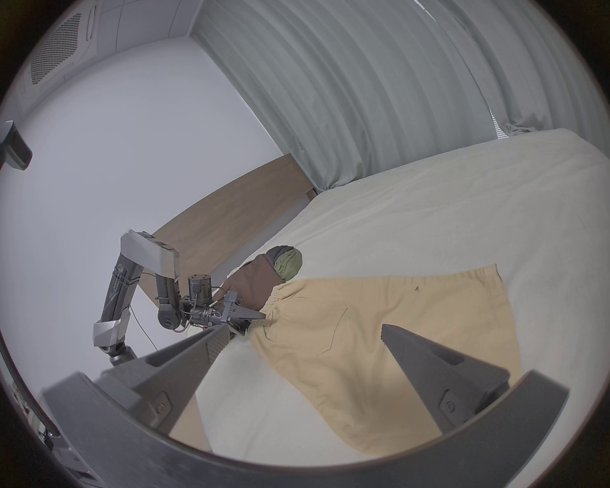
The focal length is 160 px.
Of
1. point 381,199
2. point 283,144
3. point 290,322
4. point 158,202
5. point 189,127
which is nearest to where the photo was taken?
point 290,322

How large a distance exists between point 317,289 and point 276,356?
0.165 meters

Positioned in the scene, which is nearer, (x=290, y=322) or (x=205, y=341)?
(x=205, y=341)

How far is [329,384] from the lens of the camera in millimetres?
194

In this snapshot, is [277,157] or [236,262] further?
[277,157]

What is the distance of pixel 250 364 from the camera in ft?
1.032

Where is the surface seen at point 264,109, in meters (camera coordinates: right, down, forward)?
(-0.345, -1.167, 1.157)

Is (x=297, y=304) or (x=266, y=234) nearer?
(x=297, y=304)

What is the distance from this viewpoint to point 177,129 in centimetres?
84.8

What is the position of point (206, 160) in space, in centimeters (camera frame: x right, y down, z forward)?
(-70.0, -60.1, 99.1)

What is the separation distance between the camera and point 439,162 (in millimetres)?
634

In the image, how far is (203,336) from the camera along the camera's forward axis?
0.069 meters

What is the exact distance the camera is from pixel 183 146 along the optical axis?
2.904 feet

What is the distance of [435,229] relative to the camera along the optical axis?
0.332 m

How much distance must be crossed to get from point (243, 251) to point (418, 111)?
1.408 meters

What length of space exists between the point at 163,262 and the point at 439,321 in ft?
1.731

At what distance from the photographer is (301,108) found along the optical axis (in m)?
1.053

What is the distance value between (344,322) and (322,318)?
0.162ft

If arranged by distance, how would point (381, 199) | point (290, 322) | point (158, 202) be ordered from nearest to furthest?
point (290, 322) < point (381, 199) < point (158, 202)

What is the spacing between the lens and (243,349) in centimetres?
36.9

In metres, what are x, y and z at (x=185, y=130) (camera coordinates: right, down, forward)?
(-0.870, -0.837, 0.888)

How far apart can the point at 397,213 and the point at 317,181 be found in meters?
1.076

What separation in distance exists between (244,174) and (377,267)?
118.1 cm
